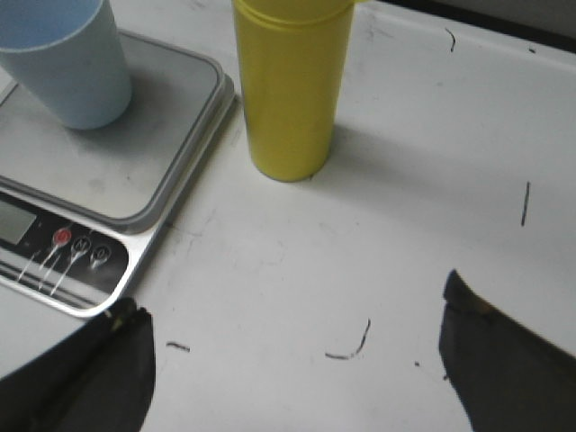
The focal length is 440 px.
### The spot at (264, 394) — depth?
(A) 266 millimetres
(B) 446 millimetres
(A)

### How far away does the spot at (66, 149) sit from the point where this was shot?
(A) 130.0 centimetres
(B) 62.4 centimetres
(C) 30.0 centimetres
(C)

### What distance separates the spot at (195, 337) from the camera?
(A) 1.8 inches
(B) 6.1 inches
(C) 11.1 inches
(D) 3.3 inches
(C)

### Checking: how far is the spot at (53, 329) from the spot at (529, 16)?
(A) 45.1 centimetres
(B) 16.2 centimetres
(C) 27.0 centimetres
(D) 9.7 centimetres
(A)

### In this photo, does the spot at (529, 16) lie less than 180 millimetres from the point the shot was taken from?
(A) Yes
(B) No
(B)

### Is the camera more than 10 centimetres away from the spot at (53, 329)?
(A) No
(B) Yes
(B)

